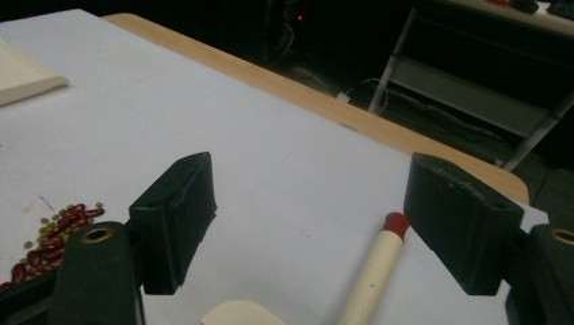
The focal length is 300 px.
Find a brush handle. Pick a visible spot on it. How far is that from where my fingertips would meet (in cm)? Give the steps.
Where the fingertips would meet: at (309, 179), depth ≈ 11.2 cm
Brush handle: at (362, 304), depth ≈ 22.0 cm
Ahead = object depth − fingertip depth = 22.0 − 11.2 = 10.8 cm
Right of the fingertips ≈ 4.8 cm
Down from the fingertips ≈ 10.0 cm
Straight-line distance = √(ahead² + right² + down²) = √(10.8² + 4.8² + 10.0²) = 15.5 cm
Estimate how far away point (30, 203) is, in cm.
24.1
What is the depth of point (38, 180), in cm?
25.8
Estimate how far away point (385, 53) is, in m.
1.555
